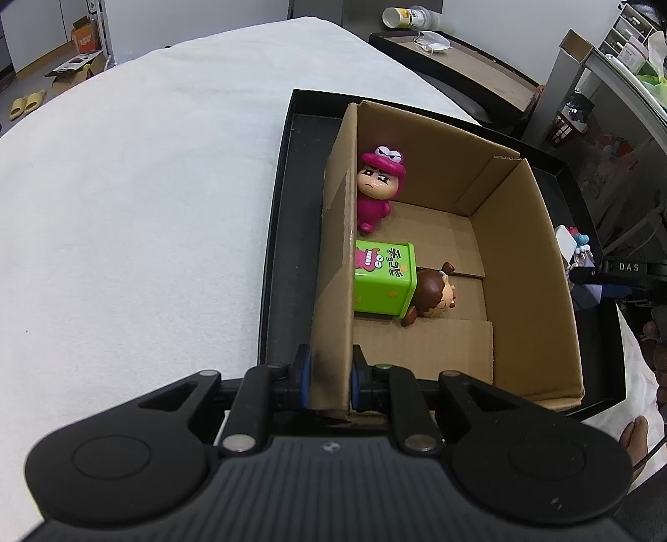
Could you figure out which of point [566, 297] and point [397, 476] is farther away? Tell me briefly.
As for point [566, 297] and point [397, 476], the farther away is point [566, 297].
Could you figure out which of point [283, 160] and point [272, 352] is farther away? Tell me briefly.
As for point [283, 160] and point [272, 352], the farther away is point [283, 160].
Could you figure out which of point [195, 114] and point [569, 373] is farther away? Tell me briefly.
As for point [195, 114] and point [569, 373], the farther away is point [195, 114].
What's the depth of point [246, 160] in this frame (centimeters)? Tell me briefly.
Point [246, 160] has a depth from the camera of 28.7 cm.
